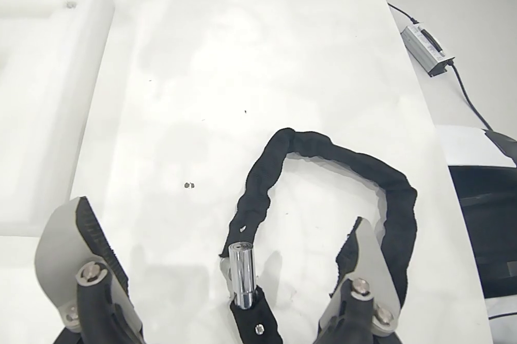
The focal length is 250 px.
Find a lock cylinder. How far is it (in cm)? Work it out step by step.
Position in the image: (243, 275)
Edge pixels: (240, 242), (245, 308)
Size in the image = √((245 − 240)² + (308 − 242)²) = 66 px
True size ≈ 5.0 cm
Distance = focal length × true size / size in the image = 250 × 5.0 / 66 = 18.9 cm
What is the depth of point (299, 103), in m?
0.280
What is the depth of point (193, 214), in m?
0.230
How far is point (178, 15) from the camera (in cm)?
30.7
